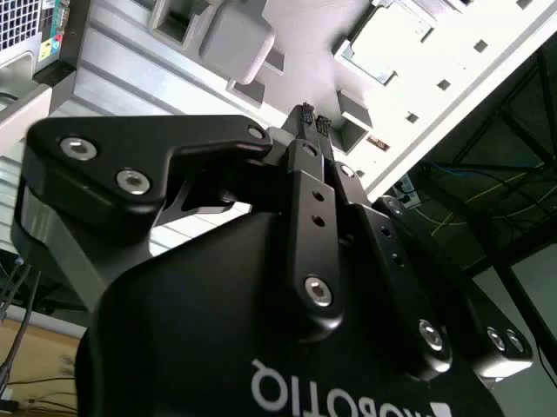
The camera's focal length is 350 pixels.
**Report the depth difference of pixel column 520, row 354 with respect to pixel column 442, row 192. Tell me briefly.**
Something like -1309 mm.

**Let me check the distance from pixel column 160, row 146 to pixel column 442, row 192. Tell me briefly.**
Around 1493 mm.

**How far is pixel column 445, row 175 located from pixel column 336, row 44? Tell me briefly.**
Roughly 1234 mm.

